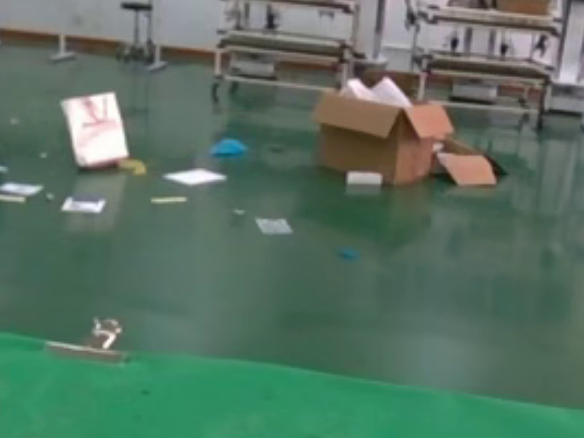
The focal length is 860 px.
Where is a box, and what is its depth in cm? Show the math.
Pixel: (364, 136)
Edges: (320, 134), (431, 146)
Size in pixels = √((431 − 320)² + (146 − 134)²) = 112 px
Physical size ≈ 58.2 cm
Depth = focal length × physical size / size in pixels = 860 × 58.2 / 112 = 446.9 cm
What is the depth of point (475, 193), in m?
4.37
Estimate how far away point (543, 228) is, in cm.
388.2
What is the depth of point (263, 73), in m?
6.59
